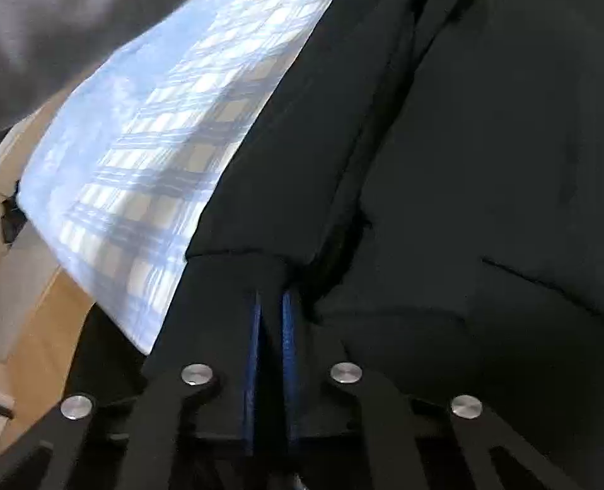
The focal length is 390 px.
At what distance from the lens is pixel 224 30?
1.666 ft

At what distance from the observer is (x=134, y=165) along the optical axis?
0.408 m

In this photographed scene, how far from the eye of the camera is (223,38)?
0.490 metres

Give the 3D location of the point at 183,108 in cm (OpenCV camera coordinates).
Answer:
(-13.8, -16.0, 41.9)

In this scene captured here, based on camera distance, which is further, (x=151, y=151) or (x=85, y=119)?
(x=85, y=119)

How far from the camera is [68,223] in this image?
432 millimetres

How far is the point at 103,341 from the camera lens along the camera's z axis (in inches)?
12.75

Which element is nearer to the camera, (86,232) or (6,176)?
(86,232)

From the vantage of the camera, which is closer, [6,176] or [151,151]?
[151,151]

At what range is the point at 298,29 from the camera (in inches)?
14.63

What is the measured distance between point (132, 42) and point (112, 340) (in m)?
0.856

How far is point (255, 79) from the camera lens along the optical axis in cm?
35.2

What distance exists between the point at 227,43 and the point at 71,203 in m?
0.312

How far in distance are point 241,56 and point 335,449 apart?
43.6cm

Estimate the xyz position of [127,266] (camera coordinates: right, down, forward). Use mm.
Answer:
(-147, 21, 306)

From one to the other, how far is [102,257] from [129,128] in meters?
0.239

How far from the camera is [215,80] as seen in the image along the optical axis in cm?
41.1
